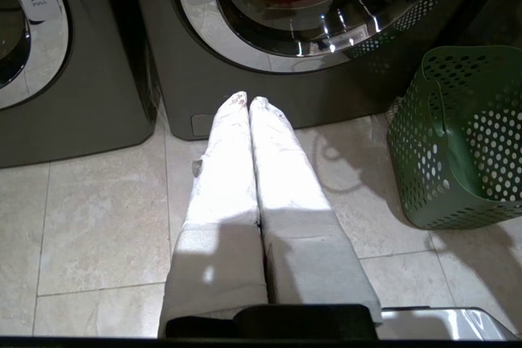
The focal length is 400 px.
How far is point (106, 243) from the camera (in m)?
1.02
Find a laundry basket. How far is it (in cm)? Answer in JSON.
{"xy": [488, 138], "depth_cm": 99.6}
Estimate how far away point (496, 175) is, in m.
0.96
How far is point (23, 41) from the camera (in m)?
0.73
